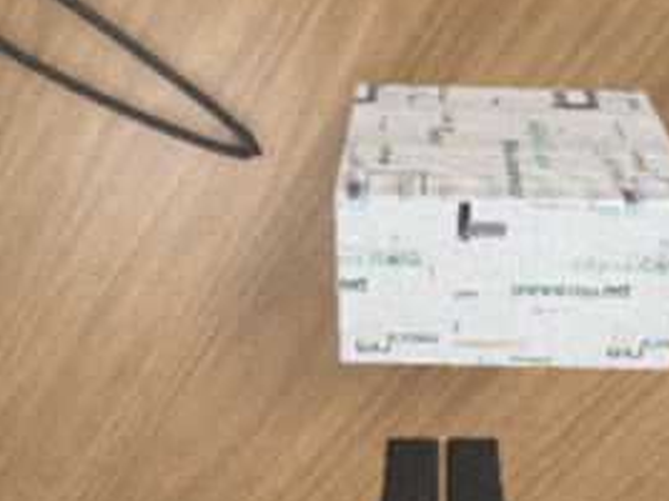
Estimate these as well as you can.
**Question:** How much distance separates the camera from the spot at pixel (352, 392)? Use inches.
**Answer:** 13.2 in

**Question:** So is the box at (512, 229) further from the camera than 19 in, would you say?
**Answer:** no

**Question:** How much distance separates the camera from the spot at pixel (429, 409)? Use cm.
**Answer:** 33.7 cm

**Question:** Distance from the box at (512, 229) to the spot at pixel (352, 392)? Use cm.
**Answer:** 14.8 cm

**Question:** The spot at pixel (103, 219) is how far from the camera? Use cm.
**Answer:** 30.2 cm

